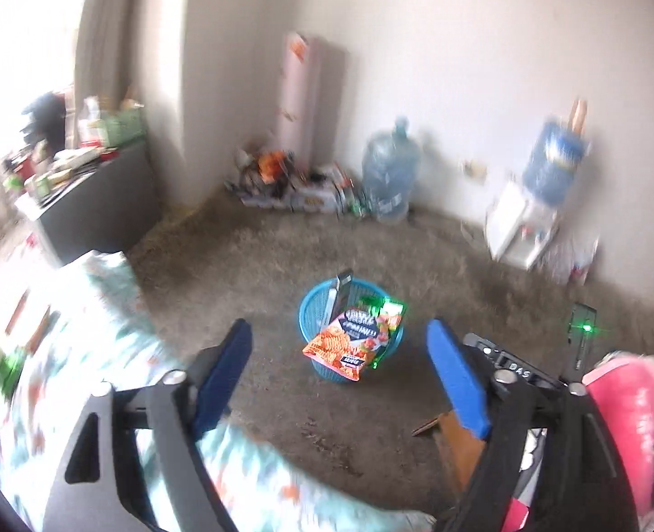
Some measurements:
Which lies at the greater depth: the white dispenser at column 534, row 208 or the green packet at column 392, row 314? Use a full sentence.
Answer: Comparing how far the white dispenser at column 534, row 208 and the green packet at column 392, row 314 are from the camera, the farther is the white dispenser.
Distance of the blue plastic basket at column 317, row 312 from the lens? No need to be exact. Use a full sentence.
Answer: The camera sees the blue plastic basket at column 317, row 312 at a depth of 69 cm.
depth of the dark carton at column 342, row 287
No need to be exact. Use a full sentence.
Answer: From the viewpoint of this photo, the dark carton at column 342, row 287 is 66 cm away.
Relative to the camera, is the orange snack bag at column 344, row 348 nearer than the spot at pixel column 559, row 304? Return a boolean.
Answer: true
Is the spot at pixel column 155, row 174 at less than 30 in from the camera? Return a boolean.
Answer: false
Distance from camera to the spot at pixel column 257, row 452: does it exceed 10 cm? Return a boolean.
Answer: true
